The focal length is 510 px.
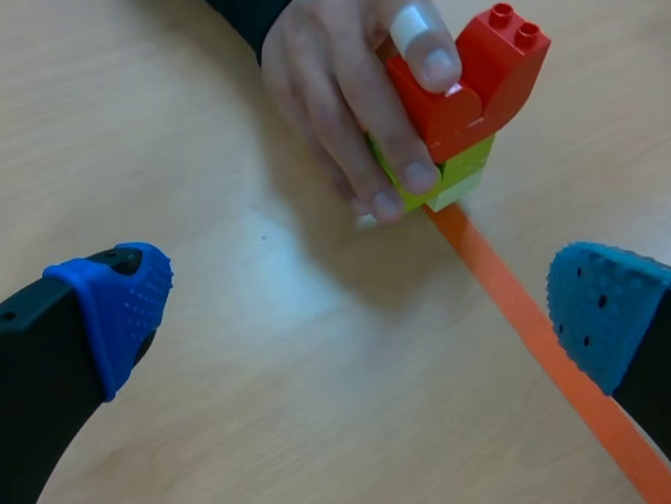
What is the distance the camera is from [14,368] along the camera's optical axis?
7.1 cm

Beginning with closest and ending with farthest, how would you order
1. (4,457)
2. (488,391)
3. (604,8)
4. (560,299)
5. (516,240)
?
(4,457), (560,299), (488,391), (516,240), (604,8)

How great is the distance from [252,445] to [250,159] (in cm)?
15.8

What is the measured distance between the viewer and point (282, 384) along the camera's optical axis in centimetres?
24.4

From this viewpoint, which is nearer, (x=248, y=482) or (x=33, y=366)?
(x=33, y=366)

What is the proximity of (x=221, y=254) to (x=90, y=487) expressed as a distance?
12.4 cm

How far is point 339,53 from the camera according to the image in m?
0.219

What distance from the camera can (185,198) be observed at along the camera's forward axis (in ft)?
0.928

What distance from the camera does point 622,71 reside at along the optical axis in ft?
1.139

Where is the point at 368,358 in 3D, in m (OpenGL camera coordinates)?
(0.016, -0.053, -0.252)

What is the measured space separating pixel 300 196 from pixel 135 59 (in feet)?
0.495

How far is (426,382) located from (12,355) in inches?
8.10

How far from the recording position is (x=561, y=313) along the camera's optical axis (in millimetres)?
108

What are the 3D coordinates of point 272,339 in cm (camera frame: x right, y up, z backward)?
(-3.2, -4.4, -25.3)

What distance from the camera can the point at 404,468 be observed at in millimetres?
232

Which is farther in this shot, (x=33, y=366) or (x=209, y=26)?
(x=209, y=26)

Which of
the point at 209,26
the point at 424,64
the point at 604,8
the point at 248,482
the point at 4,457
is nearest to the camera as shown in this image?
the point at 4,457

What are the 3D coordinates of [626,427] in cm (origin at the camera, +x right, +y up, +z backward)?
(14.0, -8.5, -24.6)

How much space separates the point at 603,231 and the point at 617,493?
0.137m

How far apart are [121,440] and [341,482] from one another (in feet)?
0.335

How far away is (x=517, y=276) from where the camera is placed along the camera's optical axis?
276 millimetres

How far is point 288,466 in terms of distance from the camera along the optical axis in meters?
0.229

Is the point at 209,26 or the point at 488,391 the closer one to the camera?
the point at 488,391
